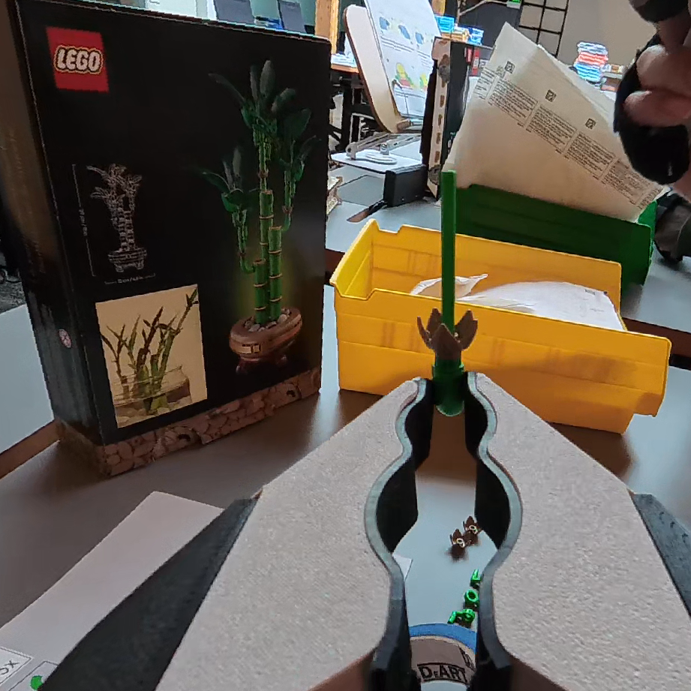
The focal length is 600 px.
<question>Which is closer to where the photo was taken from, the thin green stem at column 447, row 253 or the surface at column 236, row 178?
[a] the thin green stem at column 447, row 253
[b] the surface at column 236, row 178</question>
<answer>a</answer>
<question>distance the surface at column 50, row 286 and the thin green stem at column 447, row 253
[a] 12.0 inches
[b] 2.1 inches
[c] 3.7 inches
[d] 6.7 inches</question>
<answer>a</answer>
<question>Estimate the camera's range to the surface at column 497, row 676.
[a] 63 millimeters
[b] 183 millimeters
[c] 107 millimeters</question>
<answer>a</answer>
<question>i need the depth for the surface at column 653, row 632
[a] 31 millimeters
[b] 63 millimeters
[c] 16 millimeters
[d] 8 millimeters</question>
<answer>b</answer>
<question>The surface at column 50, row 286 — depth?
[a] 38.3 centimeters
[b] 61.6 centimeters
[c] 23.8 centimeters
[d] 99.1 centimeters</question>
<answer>a</answer>
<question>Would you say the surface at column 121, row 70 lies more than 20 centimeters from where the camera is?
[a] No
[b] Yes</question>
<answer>b</answer>
